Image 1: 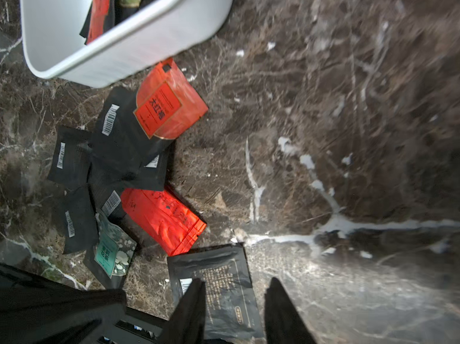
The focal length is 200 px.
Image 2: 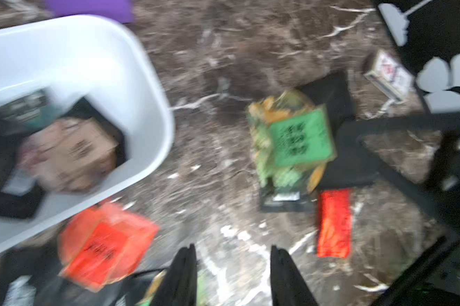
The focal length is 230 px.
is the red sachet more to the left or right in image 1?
left
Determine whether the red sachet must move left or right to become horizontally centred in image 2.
right
